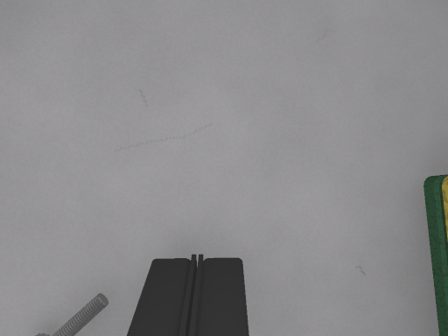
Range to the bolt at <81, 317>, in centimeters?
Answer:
About 7.6 cm
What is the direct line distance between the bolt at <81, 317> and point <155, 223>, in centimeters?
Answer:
About 3.0 cm
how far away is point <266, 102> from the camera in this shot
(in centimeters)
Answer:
About 9.4 cm
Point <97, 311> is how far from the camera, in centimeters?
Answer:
About 7.7 cm
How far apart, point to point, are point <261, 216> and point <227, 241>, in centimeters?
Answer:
About 1.3 cm
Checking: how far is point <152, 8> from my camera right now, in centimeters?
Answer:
About 8.9 cm
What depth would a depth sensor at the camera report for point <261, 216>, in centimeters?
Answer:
About 9.2 cm
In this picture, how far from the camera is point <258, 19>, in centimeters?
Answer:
About 9.4 cm
